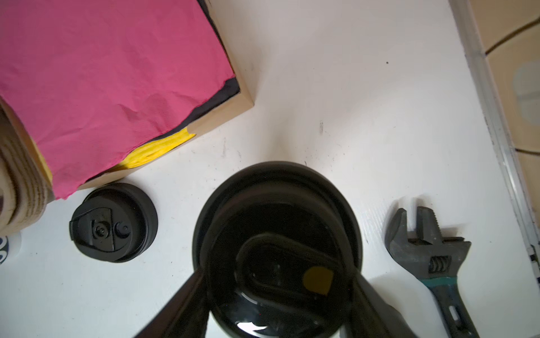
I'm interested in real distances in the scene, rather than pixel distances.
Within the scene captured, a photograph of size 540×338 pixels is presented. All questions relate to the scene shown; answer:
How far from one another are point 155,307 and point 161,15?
1.035 ft

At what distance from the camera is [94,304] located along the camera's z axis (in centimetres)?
25.2

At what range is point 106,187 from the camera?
0.717 ft

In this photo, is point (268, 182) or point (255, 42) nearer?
point (268, 182)

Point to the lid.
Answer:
[276, 243]

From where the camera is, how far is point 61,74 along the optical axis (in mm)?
176

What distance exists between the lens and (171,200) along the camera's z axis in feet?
0.765

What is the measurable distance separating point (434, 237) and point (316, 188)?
7.80 inches

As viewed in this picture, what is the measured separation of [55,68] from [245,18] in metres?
0.188

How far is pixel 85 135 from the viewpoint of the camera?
0.589ft

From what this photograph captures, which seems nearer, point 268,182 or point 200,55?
point 268,182

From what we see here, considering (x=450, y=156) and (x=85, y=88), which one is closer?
(x=85, y=88)

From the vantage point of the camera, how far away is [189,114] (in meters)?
0.175

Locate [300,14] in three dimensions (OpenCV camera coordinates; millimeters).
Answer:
(26, -155, 208)

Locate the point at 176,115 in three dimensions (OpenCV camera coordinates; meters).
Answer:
(-0.093, -0.043, 0.176)

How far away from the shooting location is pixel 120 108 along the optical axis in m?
0.178

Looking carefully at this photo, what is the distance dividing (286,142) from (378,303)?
169 millimetres

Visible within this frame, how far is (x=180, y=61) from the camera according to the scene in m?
0.171
